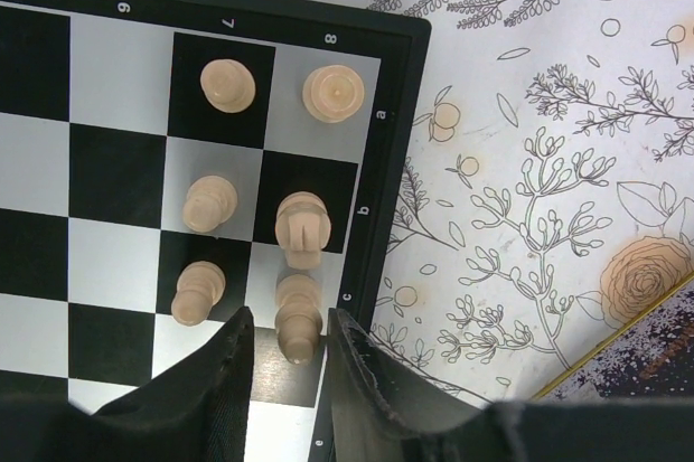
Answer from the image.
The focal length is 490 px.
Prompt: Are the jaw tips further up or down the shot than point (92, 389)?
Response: up

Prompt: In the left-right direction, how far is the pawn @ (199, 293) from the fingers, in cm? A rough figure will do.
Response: 3cm left

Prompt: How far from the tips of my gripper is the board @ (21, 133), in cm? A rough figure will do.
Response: 11cm

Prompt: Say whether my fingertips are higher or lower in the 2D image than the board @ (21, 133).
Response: lower

